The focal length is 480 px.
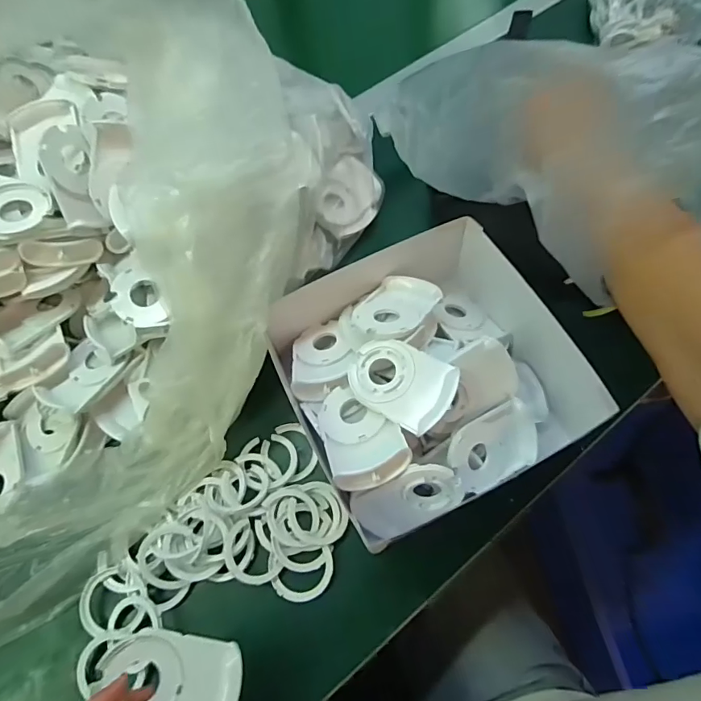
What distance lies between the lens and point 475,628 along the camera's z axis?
1.608ft

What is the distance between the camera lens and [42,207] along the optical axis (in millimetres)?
383

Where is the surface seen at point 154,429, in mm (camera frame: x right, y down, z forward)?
(-162, 66, 398)

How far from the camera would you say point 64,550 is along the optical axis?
372mm

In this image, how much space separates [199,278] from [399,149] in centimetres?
25.9

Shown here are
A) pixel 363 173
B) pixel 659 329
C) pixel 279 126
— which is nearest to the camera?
pixel 659 329

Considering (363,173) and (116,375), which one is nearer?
(116,375)

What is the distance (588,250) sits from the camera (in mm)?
335

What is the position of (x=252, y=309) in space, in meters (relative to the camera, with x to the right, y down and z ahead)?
(-0.080, -0.034, 0.389)

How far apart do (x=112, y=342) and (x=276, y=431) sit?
6.33 inches

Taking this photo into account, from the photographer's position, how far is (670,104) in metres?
0.269

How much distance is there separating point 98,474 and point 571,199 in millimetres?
438

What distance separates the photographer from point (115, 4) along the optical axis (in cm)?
44.1

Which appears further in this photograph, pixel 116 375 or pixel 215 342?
pixel 116 375

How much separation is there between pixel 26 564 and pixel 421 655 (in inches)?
15.43

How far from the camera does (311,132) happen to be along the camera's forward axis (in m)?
0.450

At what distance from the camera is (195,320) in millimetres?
367

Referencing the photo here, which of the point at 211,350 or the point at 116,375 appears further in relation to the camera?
the point at 116,375

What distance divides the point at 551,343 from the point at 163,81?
402 millimetres

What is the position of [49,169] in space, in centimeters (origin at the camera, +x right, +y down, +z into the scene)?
(-23.4, -14.1, 37.4)

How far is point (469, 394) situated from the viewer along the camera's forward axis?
373 mm

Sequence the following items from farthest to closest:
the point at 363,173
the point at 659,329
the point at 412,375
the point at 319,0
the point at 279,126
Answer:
1. the point at 319,0
2. the point at 363,173
3. the point at 279,126
4. the point at 412,375
5. the point at 659,329

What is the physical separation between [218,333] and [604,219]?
0.289m
